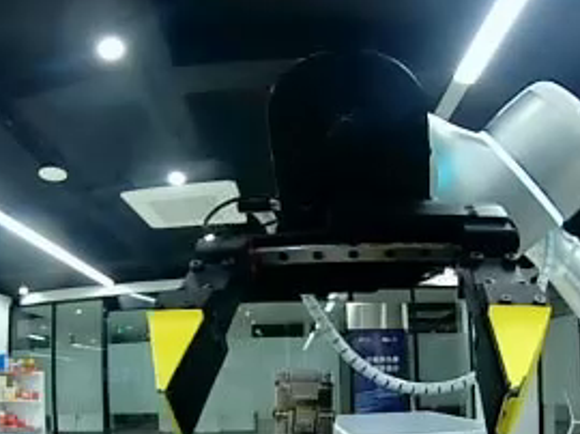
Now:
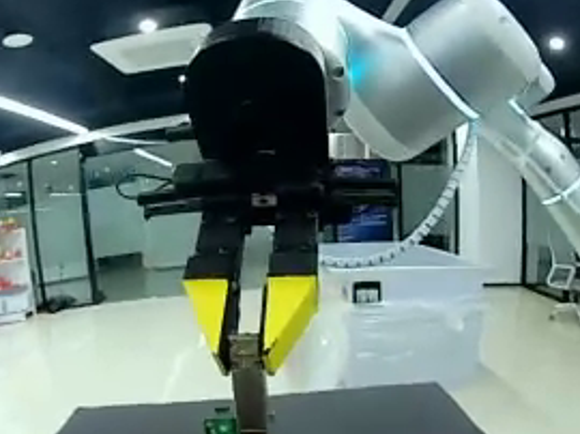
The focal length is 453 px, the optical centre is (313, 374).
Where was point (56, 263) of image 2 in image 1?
[72, 413]
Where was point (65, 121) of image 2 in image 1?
[92, 269]
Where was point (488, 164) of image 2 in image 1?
hidden
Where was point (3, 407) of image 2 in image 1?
out of view
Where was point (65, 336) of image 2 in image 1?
out of view
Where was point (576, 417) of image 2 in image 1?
out of view
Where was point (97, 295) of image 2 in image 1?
out of view
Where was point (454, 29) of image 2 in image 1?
moved
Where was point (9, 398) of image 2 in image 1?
out of view
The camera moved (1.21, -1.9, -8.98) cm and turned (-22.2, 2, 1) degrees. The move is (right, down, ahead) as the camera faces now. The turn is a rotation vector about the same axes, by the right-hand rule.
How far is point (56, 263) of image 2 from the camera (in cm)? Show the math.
In image 1: (72, 413)
Lens distortion: too large to triangulate
Estimated depth ~ 498.3 cm
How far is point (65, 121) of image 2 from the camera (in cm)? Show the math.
In image 1: (92, 269)
Lens distortion: too large to triangulate
Estimated depth ~ 415.3 cm
